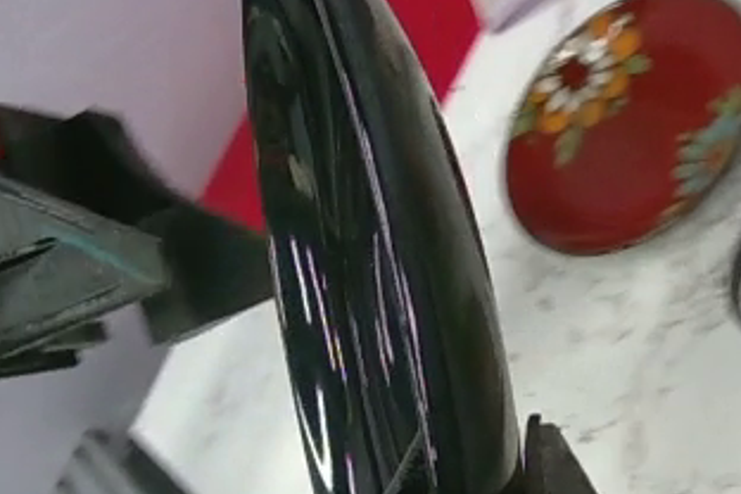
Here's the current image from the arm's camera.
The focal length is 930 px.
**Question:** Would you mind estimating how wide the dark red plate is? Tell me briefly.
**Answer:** Just about 15.4 cm.

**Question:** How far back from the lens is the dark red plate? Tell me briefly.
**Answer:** Depth: 50.1 cm.

